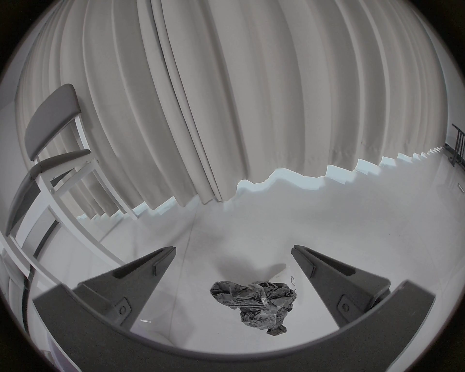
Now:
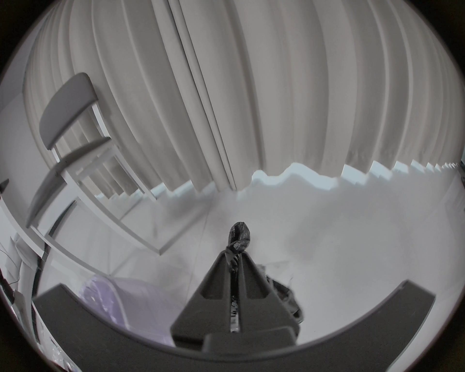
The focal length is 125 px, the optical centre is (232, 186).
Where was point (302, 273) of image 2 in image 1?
[304, 282]
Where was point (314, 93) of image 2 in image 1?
[290, 96]
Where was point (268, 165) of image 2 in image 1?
[252, 172]
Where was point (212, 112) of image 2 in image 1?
[191, 120]
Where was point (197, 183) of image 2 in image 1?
[180, 198]
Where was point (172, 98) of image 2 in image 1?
[153, 110]
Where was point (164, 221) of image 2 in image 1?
[145, 240]
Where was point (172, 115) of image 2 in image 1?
[152, 126]
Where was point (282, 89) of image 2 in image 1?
[259, 95]
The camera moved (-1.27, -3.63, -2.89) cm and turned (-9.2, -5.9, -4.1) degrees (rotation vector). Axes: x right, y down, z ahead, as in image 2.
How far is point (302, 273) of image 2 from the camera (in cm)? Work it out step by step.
In image 1: (304, 282)
Lens distortion: too large to triangulate
Depth by eye ≈ 26.8 cm
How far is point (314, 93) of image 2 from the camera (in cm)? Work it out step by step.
In image 1: (290, 96)
Lens distortion: too large to triangulate
Depth by eye ≈ 29.9 cm
